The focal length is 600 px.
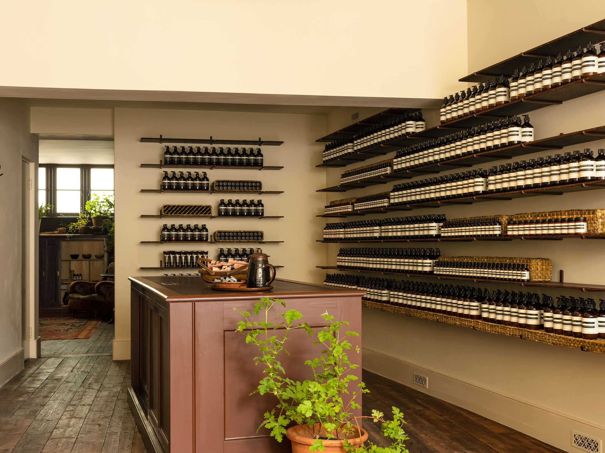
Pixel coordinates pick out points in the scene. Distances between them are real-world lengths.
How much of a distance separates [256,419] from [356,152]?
379 cm

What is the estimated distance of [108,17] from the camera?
443 cm

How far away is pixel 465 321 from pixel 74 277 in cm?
927

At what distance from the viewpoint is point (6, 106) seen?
5.93 metres

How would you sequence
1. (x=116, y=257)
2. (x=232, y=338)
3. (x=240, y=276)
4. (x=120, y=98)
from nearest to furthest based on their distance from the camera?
(x=232, y=338) < (x=240, y=276) < (x=120, y=98) < (x=116, y=257)

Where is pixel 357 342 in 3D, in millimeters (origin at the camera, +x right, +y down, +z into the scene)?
(311, 655, 3411)

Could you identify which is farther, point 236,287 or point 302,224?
point 302,224

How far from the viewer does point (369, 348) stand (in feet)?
21.9

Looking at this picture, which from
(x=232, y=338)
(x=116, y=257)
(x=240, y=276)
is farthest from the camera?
(x=116, y=257)

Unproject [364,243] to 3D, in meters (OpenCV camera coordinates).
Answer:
(0.70, 0.19, 6.75)

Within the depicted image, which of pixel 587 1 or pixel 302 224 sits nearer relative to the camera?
pixel 587 1

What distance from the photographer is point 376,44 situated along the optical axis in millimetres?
4811

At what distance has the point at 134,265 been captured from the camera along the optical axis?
7154 millimetres

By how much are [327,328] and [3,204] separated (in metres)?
3.98

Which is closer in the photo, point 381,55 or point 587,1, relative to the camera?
point 587,1

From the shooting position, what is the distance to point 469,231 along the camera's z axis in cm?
449

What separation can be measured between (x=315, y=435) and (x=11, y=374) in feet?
14.2

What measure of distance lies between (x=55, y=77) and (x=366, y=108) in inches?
130

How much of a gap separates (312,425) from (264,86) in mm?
2689

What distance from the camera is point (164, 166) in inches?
282

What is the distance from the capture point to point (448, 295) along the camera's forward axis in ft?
15.8

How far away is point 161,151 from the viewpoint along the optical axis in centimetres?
730

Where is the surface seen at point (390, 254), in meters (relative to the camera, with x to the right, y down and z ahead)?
(0.85, 0.27, 5.82)
